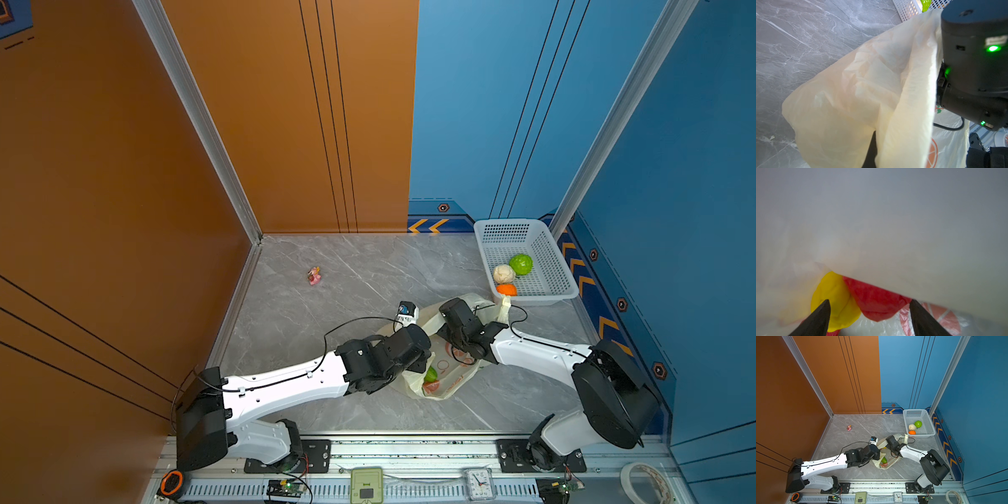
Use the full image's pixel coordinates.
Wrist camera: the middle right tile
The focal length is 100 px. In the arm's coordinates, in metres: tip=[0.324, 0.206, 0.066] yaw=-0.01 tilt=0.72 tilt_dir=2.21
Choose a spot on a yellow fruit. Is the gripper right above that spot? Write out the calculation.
Yellow fruit: pixel (832, 292)
Going straight down, the gripper lands at: (886, 288)
Offset right in the image ≈ -0.044 m
Offset up in the image ≈ 0.005 m (as if seen from straight overhead; perspective puts the point's pixel below the landing spot)
Image right, in the arm's axes = (cos(yaw), sin(yaw)) = (cos(-0.01), sin(-0.01)) = (1.000, -0.010)
Image up, in the arm's axes = (-sin(yaw), cos(yaw)) = (0.010, 1.000)
Move = offset right × image right + offset up × image up = -0.044 × (1.000, -0.010) + 0.005 × (0.010, 1.000) = (-0.044, 0.005) m
Goal = tip + move = (0.324, 0.206) + (-0.044, 0.005) = (0.280, 0.211) m
Length of the move = √((-0.044)² + 0.005²) = 0.044 m
Lined up (within 0.02 m)? 0.044 ≥ 0.02, so no
